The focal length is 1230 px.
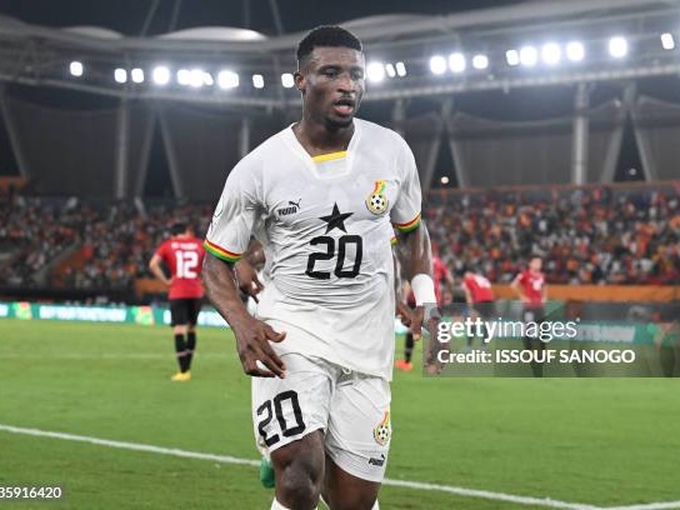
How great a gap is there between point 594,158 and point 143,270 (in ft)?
59.7

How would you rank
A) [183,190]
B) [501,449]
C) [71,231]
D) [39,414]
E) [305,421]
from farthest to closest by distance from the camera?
[183,190] → [71,231] → [39,414] → [501,449] → [305,421]

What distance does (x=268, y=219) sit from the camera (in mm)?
4929

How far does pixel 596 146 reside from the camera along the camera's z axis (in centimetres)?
4833

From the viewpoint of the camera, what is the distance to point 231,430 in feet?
35.0

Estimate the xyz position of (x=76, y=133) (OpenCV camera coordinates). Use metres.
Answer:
(-12.11, -5.61, 56.67)

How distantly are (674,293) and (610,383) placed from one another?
15362mm

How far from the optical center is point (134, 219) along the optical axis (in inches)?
1975

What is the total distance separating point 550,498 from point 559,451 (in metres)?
2.30

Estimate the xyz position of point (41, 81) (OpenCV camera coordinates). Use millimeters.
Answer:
(-11829, -6870, 48854)

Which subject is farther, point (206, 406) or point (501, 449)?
point (206, 406)

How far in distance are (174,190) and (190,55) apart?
324 inches

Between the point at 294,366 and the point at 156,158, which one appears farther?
the point at 156,158

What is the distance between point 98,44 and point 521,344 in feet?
97.5

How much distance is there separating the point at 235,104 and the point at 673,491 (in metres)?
46.6

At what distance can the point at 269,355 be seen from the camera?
15.2 ft

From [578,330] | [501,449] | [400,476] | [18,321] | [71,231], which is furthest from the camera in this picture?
[71,231]

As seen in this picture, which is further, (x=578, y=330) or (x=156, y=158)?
(x=156, y=158)

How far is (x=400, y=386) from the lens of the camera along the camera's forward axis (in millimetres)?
15672

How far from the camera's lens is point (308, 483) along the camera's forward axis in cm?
463

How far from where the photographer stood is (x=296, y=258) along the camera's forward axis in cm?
486

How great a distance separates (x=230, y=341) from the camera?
26669 millimetres

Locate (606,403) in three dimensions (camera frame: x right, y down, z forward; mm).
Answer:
(3089, 1715, 14177)
